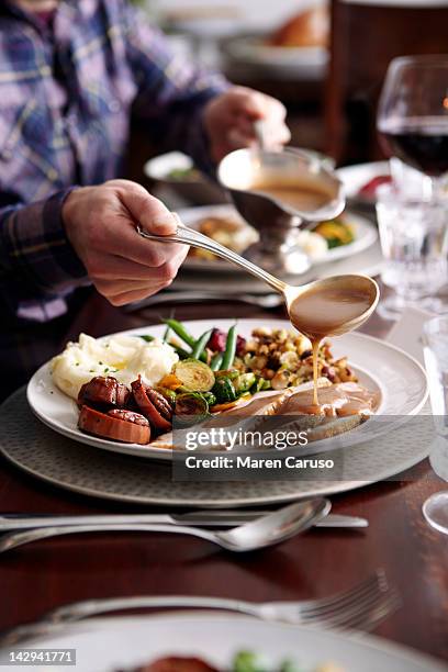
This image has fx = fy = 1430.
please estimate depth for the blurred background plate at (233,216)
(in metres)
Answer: 1.42 m
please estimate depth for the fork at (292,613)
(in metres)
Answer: 0.74 m
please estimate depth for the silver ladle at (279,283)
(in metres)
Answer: 1.01 m
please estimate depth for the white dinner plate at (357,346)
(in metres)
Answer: 1.04 m
